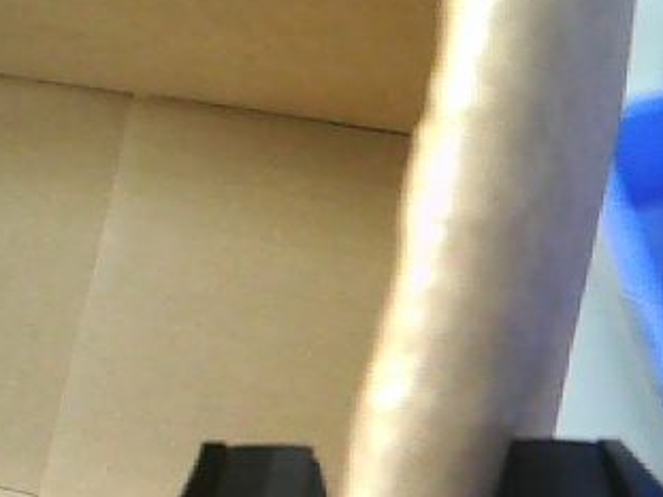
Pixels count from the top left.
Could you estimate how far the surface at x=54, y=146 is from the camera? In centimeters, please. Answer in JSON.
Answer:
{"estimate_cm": 35.5}
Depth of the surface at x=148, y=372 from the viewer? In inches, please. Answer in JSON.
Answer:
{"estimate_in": 13.1}
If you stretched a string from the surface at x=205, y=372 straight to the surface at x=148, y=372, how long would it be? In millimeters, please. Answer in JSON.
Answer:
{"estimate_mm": 19}
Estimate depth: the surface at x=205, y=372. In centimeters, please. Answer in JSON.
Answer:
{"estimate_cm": 32.9}
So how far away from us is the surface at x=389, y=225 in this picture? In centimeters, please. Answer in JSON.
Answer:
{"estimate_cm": 33.1}
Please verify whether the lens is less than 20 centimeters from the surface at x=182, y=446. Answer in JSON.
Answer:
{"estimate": false}
